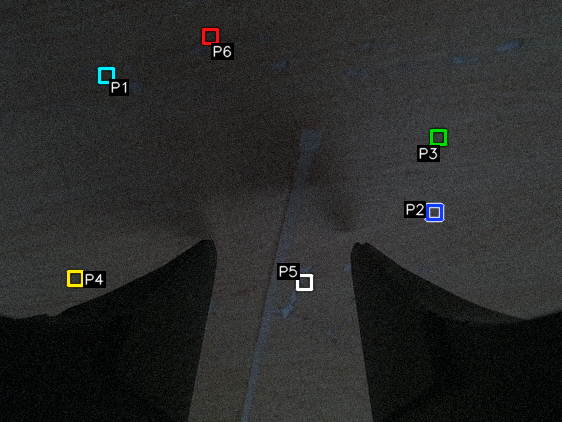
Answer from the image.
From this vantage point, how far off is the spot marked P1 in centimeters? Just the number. 11.7
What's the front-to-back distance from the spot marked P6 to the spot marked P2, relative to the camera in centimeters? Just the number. 4.6
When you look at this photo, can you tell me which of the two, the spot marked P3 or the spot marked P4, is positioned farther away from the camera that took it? spot marked P4
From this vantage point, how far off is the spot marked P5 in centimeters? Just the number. 17.9
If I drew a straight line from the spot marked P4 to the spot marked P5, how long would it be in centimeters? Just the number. 11.4
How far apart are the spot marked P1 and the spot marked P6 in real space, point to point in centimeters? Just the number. 3.9
